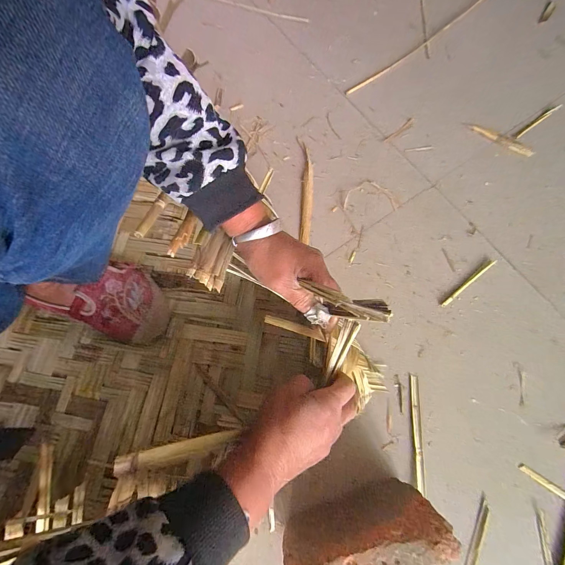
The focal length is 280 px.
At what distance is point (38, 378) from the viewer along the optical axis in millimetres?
401

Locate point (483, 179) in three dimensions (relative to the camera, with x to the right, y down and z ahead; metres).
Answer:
(0.369, -0.188, 0.523)

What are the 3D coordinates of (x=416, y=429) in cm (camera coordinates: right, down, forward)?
(18.0, 19.8, 38.4)

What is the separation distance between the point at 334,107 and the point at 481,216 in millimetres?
335

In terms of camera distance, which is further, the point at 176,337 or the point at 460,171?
the point at 460,171

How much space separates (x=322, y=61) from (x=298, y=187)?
0.335m

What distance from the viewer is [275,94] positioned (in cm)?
57.0

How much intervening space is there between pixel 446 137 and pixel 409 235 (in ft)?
0.795

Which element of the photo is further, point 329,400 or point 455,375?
point 455,375

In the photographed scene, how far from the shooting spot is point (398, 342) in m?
0.422

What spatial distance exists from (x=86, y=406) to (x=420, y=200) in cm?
60.7

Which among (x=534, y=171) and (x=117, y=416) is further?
(x=534, y=171)

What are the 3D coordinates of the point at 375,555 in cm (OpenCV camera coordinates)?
(8.3, 24.5, 25.6)

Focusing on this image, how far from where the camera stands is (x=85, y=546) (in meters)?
0.177

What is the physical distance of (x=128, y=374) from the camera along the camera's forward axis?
0.400 m

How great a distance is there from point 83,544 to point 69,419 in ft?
0.864

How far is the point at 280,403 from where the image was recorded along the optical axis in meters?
0.254

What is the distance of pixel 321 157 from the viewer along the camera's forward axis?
1.680 feet

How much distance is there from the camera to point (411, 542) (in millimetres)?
259

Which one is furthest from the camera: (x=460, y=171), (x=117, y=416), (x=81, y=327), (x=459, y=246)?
(x=460, y=171)

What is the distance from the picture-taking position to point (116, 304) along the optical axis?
1.262ft

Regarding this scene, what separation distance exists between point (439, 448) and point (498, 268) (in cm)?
29.4

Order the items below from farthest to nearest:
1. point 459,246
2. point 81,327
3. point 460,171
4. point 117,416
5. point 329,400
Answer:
point 460,171
point 459,246
point 81,327
point 117,416
point 329,400
